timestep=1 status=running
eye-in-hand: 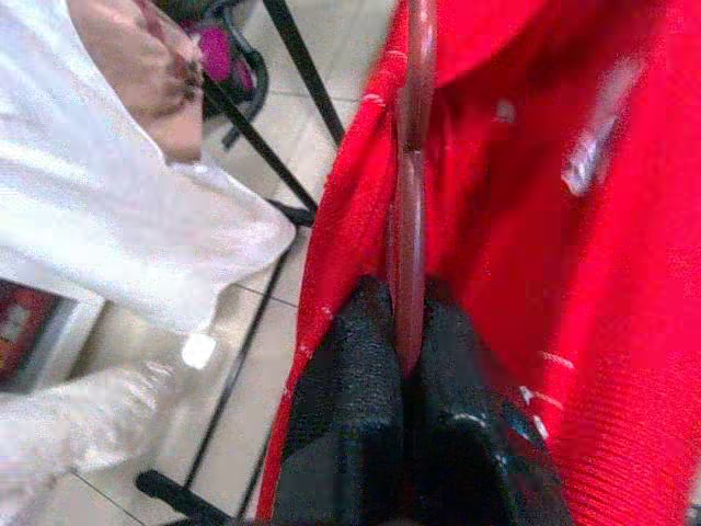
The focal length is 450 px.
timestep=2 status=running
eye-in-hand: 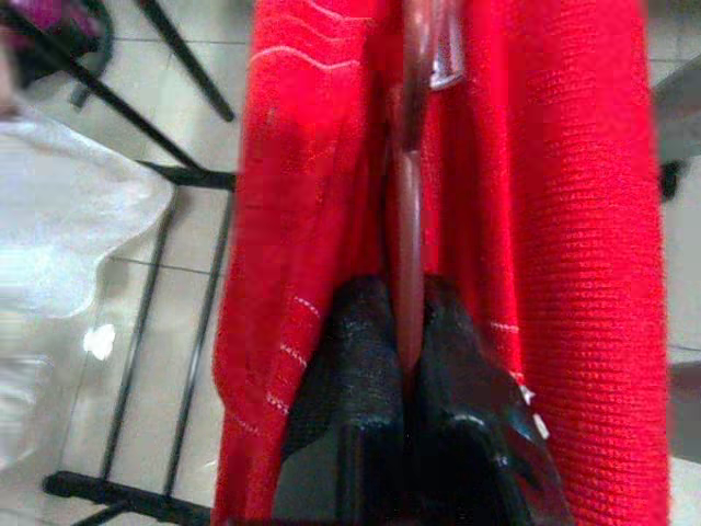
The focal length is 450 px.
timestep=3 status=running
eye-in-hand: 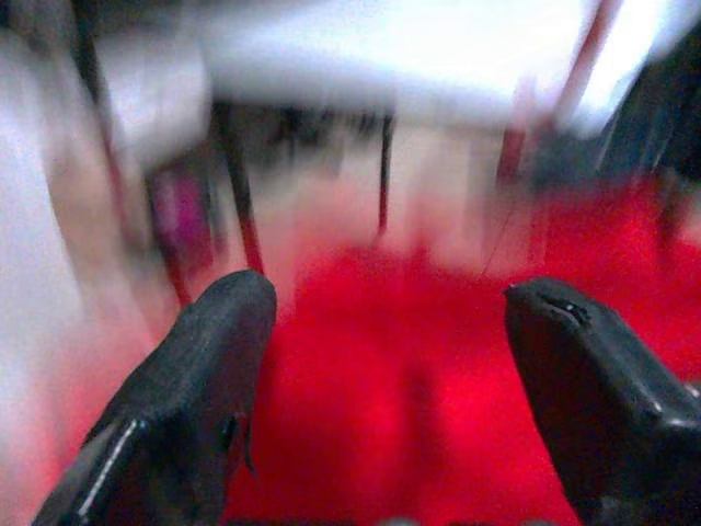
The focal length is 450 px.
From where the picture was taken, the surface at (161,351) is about seven centimetres away.
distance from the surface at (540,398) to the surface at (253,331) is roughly six centimetres
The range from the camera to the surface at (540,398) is nine centimetres.
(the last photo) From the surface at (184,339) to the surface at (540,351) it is six centimetres.
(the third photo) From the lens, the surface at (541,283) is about nine centimetres away.
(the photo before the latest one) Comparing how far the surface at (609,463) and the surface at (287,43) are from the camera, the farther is the surface at (287,43).
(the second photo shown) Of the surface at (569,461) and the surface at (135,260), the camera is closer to the surface at (569,461).
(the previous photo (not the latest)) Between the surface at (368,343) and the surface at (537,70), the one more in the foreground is the surface at (368,343).
